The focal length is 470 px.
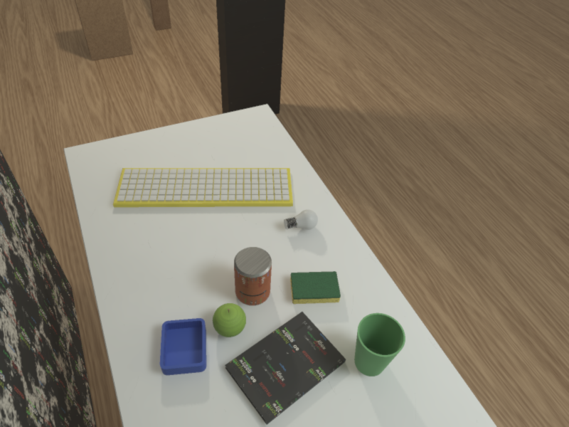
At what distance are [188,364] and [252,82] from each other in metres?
1.65

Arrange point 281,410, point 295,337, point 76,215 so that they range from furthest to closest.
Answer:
point 76,215
point 295,337
point 281,410

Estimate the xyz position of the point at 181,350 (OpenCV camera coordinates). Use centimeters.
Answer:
(-19.6, 26.1, 88.7)

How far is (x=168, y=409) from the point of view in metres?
0.82

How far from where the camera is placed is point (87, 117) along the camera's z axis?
7.673 ft

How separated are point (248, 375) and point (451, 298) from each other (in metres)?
1.11

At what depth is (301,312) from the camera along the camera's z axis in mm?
946

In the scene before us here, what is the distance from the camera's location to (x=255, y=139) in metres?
1.33

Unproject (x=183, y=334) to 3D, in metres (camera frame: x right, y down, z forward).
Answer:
(-0.198, 0.237, 0.908)

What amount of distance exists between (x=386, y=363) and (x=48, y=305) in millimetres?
881

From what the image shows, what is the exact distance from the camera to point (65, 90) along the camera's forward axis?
2.48 m

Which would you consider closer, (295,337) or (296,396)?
(296,396)

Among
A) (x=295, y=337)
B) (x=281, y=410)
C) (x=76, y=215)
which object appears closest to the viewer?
(x=281, y=410)

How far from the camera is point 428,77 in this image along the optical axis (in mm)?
2756

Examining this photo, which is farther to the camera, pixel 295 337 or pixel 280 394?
pixel 295 337

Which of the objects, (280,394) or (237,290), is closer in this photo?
(280,394)

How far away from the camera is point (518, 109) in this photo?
101.58 inches

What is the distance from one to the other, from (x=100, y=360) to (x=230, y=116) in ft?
2.90

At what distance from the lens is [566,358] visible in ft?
5.21

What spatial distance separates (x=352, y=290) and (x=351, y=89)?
1.86 metres

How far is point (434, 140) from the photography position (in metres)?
2.36

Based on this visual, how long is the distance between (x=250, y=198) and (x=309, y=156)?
3.656 ft

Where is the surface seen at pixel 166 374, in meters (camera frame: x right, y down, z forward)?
(-0.217, 0.295, 0.854)
